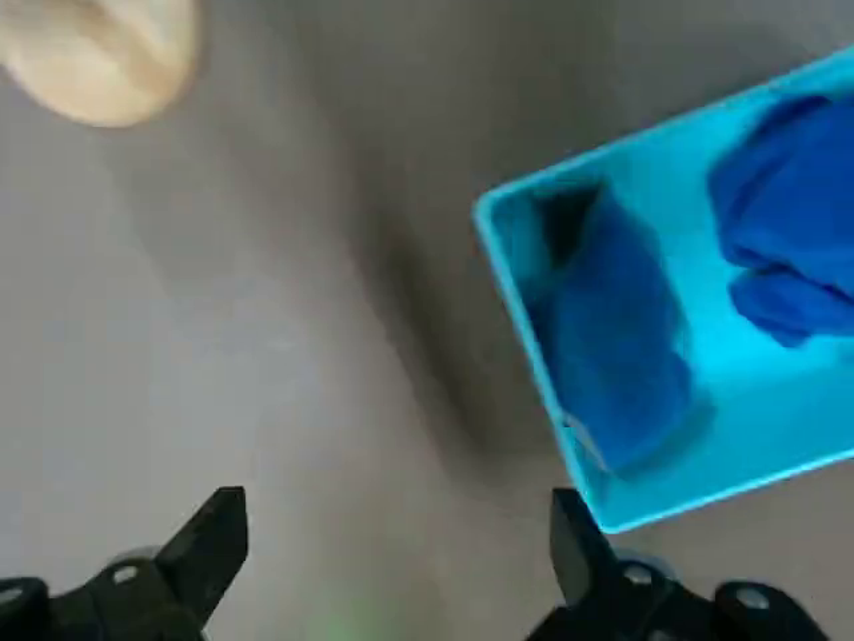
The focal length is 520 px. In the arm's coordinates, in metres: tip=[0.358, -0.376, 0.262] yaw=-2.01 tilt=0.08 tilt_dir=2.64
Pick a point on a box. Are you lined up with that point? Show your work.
Box: pixel (761, 415)
Going straight down, the gripper lands at: (425, 323)
Offset right in the image ≈ 0.255 m
Offset up in the image ≈ -0.067 m
Image right, in the arm's axes = (cos(yaw), sin(yaw)) = (cos(-2.01), sin(-2.01)) = (-0.425, -0.905)
Image up, in the arm's axes = (-sin(yaw), cos(yaw)) = (0.905, -0.425)
Move = offset right × image right + offset up × image up = 0.255 × (-0.425, -0.905) + (-0.067) × (0.905, -0.425) = (-0.169, -0.202) m
Target = tip + move = (0.358, -0.376) + (-0.169, -0.202) = (0.189, -0.578) m
Length of the move = √((-0.169)² + (-0.202)²) = 0.263 m
Lined up (within 0.02 m)? 0.263 ≥ 0.02, so no
